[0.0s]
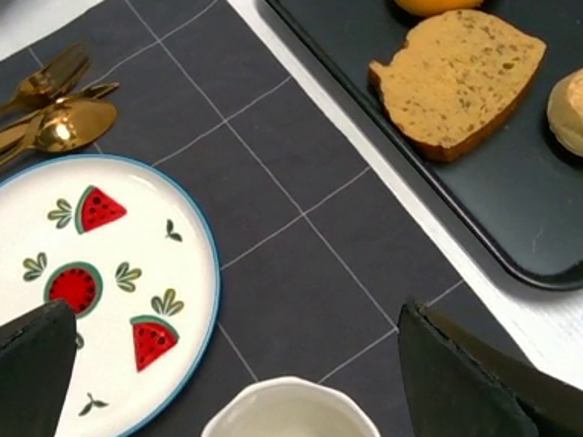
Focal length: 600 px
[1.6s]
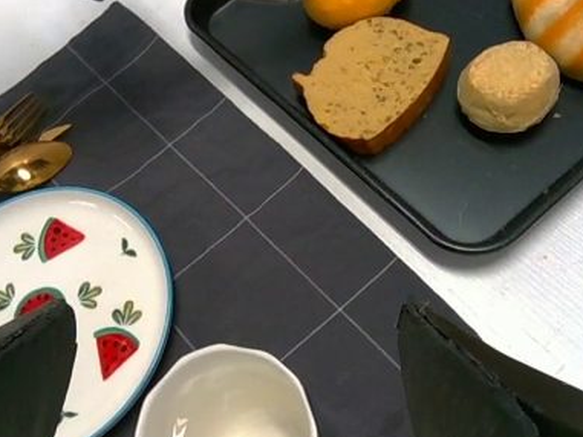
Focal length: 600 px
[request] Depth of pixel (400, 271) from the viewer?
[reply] 396 mm
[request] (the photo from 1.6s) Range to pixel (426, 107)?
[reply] 455 mm
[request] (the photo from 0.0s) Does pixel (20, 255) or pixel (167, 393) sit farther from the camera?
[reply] pixel (20, 255)
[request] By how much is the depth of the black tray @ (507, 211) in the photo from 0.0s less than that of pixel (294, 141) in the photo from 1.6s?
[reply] 66 mm
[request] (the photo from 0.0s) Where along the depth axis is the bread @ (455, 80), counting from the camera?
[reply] 413 mm
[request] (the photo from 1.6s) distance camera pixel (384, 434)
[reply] 350 mm
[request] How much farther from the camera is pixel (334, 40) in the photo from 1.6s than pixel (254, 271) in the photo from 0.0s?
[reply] 75 mm
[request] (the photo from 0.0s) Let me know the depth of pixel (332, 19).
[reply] 473 mm
